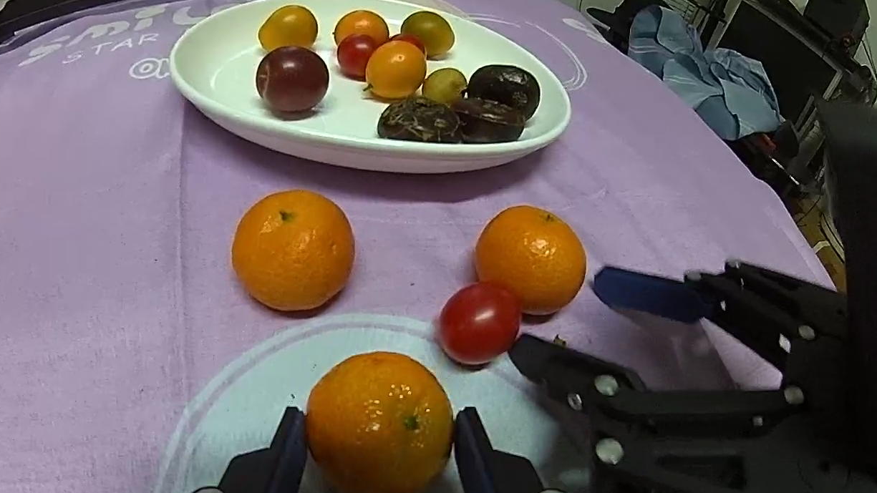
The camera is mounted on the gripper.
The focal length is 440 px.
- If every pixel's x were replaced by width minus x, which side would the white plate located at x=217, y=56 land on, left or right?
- Right.
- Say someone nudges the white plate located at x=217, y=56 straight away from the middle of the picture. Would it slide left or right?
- Left.
